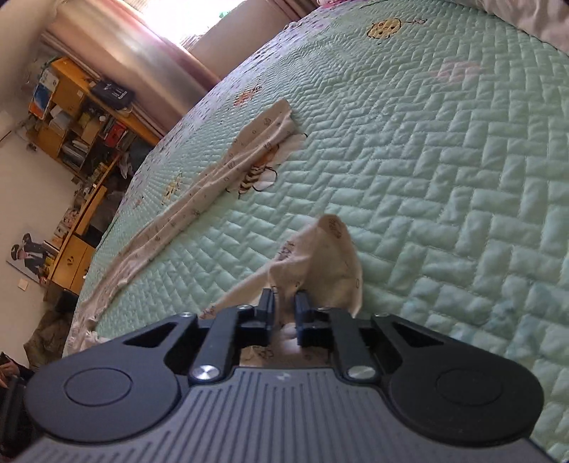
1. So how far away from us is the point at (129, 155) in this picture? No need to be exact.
Estimated at 2201mm.
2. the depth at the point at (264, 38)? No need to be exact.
Around 1879mm.
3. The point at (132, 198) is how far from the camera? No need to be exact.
Its depth is about 1085mm.
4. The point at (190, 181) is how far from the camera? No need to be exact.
Roughly 515mm from the viewpoint.
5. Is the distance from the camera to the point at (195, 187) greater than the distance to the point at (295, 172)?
Yep.
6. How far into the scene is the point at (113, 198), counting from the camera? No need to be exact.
Its depth is about 2236mm.
